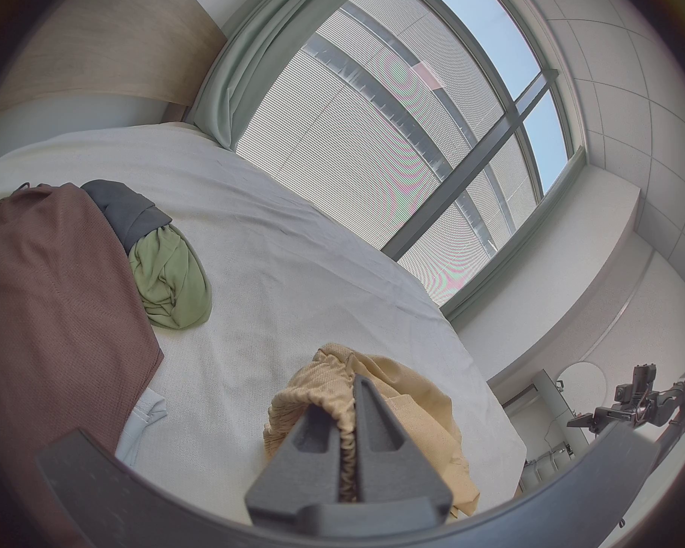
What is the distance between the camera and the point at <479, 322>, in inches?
66.8 in
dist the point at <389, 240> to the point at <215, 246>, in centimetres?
139.1 cm
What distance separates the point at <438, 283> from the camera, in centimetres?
177.8 cm
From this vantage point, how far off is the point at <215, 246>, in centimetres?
30.8 cm
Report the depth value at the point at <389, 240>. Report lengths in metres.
1.540 m
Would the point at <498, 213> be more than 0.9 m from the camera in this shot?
yes
